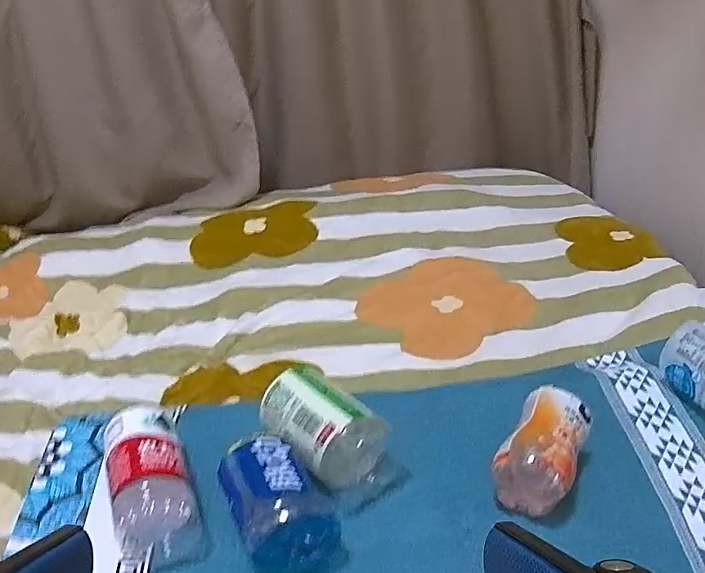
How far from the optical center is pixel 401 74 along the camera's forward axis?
1.50 metres

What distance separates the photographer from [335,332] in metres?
0.95

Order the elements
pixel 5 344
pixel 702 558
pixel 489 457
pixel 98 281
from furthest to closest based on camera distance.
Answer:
pixel 98 281, pixel 5 344, pixel 489 457, pixel 702 558

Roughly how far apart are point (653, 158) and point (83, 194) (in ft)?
4.60

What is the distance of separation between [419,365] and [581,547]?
49.7 cm

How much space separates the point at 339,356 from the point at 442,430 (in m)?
0.42

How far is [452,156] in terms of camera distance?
1619 millimetres

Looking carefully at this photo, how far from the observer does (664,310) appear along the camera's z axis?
86.8 cm

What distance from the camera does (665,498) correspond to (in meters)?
0.41

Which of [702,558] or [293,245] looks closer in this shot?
[702,558]

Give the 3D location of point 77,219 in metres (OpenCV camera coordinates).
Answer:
(-0.728, -0.199, 1.519)

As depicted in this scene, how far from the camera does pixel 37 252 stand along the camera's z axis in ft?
4.19

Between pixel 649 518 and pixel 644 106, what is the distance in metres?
1.15

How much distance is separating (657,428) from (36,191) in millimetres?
1583

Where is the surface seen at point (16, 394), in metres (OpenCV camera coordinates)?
(-0.546, 0.161, 0.878)

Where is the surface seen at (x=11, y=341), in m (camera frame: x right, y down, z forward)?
(-0.638, 0.086, 1.018)

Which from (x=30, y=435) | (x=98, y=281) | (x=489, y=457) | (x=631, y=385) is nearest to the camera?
(x=489, y=457)

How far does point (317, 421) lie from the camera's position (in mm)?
432

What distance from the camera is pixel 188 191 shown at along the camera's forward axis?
4.846ft

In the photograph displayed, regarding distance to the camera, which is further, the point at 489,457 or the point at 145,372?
the point at 145,372

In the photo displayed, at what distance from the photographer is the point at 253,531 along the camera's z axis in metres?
0.35

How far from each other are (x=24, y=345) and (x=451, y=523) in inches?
35.26
